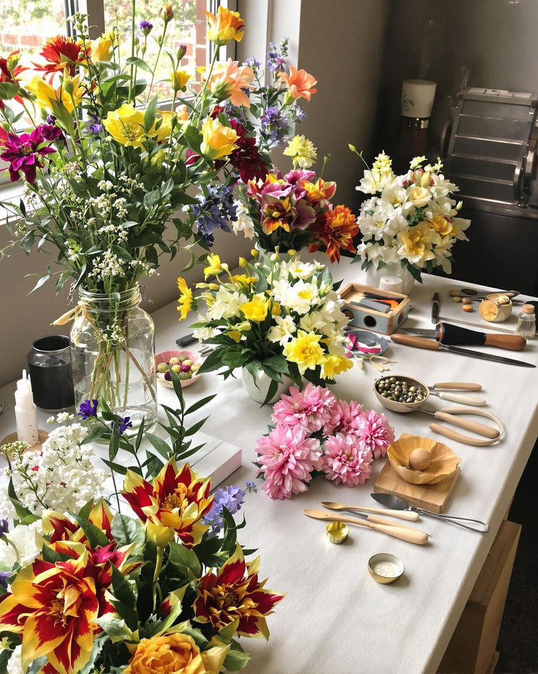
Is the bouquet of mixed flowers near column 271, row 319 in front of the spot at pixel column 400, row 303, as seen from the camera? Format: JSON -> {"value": true}
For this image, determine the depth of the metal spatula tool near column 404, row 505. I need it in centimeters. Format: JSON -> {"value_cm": 177}
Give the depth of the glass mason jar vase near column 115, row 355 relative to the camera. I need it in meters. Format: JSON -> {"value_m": 1.77}
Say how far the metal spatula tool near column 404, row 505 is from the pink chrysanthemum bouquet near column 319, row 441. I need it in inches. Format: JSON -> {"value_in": 7}
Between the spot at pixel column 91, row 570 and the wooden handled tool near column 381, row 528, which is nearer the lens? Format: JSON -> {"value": "spot at pixel column 91, row 570"}
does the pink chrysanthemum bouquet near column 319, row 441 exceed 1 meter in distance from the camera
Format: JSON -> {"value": true}
